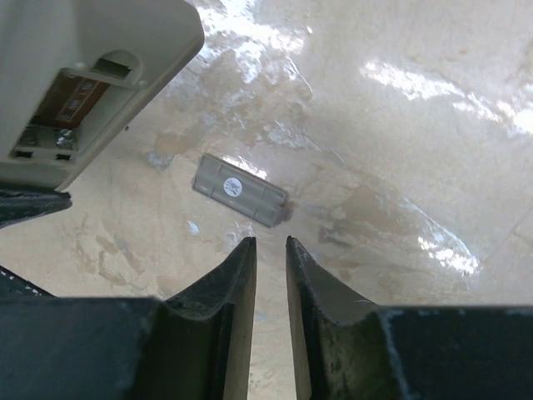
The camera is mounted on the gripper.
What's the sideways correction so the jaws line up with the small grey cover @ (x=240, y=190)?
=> 1.8 centimetres to the left
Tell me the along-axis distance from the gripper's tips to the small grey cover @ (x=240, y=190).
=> 4.6 centimetres
